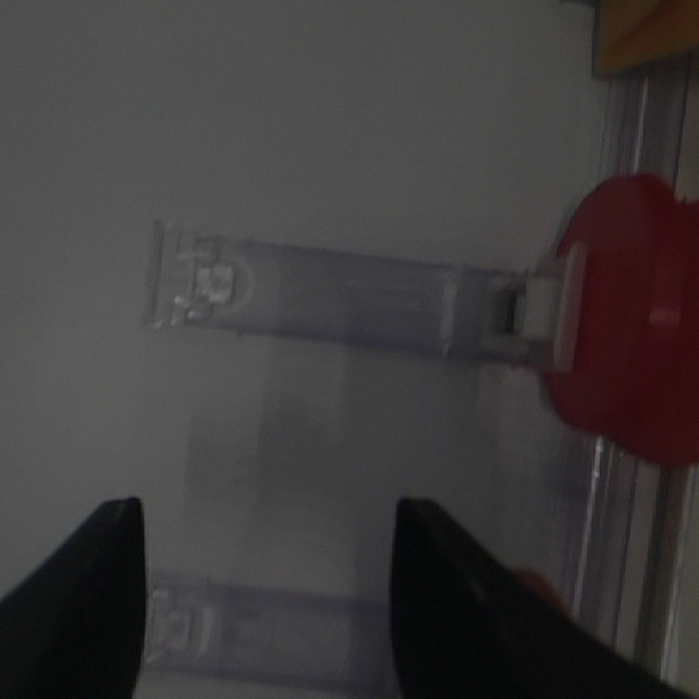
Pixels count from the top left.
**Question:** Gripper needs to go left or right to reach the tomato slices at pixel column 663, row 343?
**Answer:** Right.

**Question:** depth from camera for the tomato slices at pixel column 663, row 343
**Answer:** ~8.7in.

